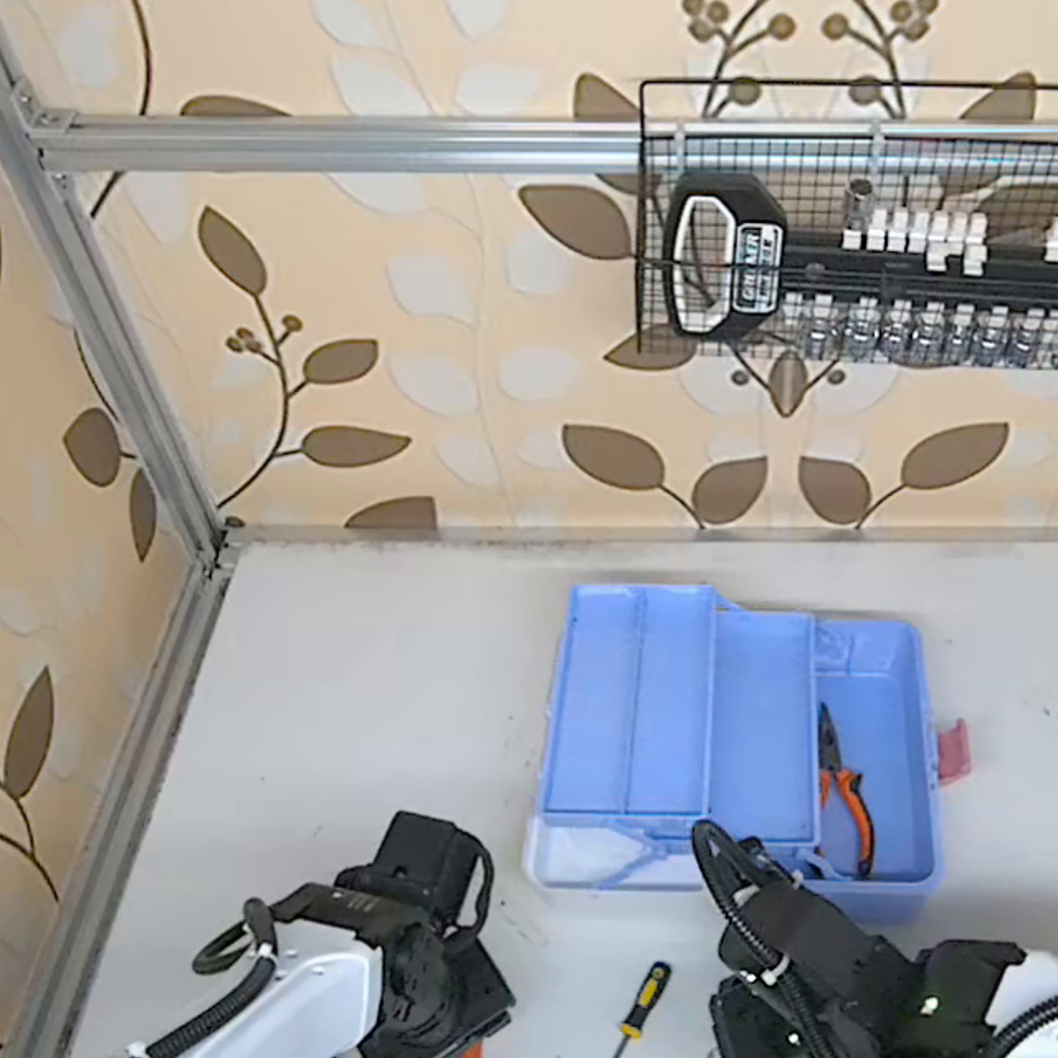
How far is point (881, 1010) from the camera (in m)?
0.653
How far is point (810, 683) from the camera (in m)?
0.990
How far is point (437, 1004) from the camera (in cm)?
74.6
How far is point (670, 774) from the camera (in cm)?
91.3
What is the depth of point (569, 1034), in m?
0.902
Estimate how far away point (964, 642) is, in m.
1.154
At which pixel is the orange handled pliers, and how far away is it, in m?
(834, 779), 1.032 m
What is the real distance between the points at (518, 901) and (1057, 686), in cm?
52.1
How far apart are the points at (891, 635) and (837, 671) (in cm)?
6.7
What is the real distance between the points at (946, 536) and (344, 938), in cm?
81.0
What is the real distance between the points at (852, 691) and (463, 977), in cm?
44.9
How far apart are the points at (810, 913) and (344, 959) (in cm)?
24.2
